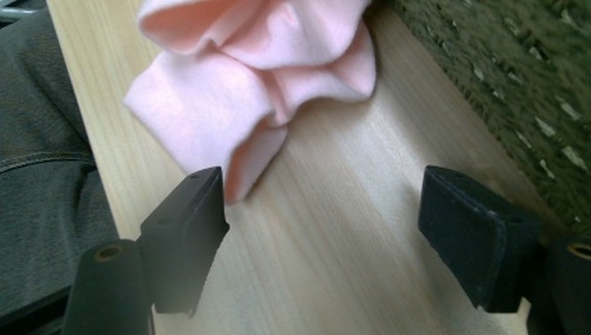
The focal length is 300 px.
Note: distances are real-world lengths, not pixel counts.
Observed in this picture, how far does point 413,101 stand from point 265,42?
64 millimetres

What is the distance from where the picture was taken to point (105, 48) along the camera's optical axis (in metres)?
0.170

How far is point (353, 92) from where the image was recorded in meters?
0.119

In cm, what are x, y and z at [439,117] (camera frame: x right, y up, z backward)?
(5.8, 2.0, -12.0)

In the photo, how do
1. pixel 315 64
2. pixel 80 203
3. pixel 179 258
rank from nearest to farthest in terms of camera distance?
pixel 179 258, pixel 315 64, pixel 80 203

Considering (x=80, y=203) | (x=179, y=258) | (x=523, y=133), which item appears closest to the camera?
(x=179, y=258)

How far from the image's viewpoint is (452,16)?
0.301 feet

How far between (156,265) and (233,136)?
5.9 centimetres

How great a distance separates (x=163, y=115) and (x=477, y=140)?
0.132 m

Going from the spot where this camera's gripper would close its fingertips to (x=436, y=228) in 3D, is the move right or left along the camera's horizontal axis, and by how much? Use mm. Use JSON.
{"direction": "right", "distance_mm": 31}

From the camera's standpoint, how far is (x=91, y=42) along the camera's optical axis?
174 millimetres

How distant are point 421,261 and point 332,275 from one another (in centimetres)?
3.4

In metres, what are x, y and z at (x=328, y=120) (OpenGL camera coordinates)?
(0.015, 0.020, -0.131)

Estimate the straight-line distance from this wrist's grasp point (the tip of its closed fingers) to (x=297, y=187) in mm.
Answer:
17

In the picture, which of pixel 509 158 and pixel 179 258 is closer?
pixel 179 258

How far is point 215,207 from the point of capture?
0.089m

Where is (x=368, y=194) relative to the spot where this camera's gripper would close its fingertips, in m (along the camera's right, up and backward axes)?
(0.021, -0.002, -0.008)

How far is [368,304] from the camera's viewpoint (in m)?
0.112

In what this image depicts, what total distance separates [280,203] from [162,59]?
8.9cm

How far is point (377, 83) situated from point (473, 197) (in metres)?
0.071

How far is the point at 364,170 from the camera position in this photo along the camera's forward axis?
0.403ft

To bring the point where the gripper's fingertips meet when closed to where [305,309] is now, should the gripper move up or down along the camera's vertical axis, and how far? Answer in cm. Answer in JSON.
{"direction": "down", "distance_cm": 4.6}

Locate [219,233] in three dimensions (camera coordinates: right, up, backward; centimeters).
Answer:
(-2.3, -2.0, -9.3)

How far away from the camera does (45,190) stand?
9.99 inches

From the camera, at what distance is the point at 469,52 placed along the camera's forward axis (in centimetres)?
9.6

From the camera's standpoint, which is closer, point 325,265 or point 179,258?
point 179,258
